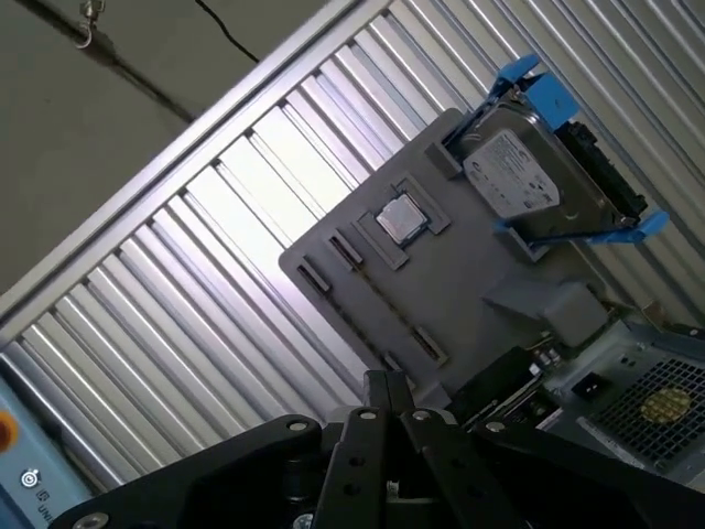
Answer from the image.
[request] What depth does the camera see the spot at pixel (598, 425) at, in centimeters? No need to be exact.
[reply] ~30 cm
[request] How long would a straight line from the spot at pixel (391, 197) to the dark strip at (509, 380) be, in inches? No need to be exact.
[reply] ~7 in
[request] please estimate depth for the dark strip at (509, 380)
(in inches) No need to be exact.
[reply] ~12 in
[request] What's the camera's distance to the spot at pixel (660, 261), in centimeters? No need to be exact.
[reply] ~39 cm
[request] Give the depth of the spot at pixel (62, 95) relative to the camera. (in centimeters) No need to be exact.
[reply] ~107 cm
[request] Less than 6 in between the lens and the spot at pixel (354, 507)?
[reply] yep
